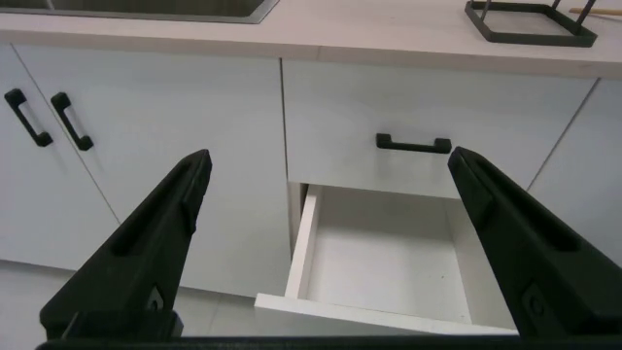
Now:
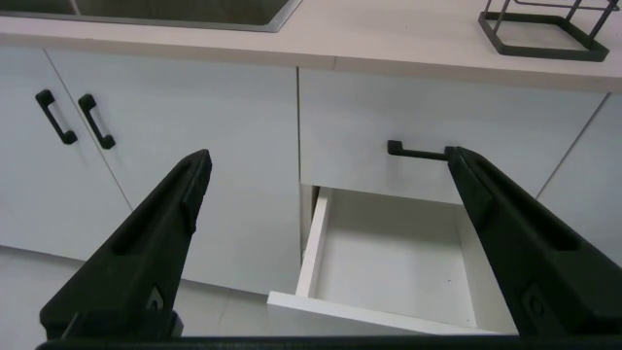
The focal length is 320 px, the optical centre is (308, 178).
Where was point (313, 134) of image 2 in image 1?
[299, 129]
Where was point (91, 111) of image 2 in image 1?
[66, 110]
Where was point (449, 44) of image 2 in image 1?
[436, 32]
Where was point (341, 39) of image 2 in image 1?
[325, 29]
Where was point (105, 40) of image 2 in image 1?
[76, 33]
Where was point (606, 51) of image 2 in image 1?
[595, 36]
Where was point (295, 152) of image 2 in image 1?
[282, 148]
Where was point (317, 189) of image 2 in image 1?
[305, 186]
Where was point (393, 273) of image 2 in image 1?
[385, 271]
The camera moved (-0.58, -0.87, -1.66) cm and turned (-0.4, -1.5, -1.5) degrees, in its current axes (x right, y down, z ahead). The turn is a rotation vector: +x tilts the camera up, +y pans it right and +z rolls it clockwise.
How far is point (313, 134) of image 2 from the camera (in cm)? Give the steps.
Match in image 1: (299, 129)
Lens distortion: small
Corrected for the turn = (299, 129) rotated by (0.4, 1.5, 1.5) degrees = (309, 127)
Parallax in y = 127 − 134 = -7 px, too small to triangulate
Estimated depth ≈ 48.3 cm
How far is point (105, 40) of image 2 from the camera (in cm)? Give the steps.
Match in image 1: (76, 33)
Lens distortion: small
Corrected for the turn = (76, 33) rotated by (0.4, 1.5, 1.5) degrees = (92, 27)
Parallax in x = 92 − 105 = -13 px
Pixels from centre = 92 − 308 = -216 px
Depth = (focal length × move right − pixels from centre × move ahead) ÷ parallax = (320 × (-0.58) − (-216) × (-1.66)) ÷ (-13) = (-185.6 − 358.56) ÷ (-13) = -544.16 ÷ (-13) = 41.9 cm
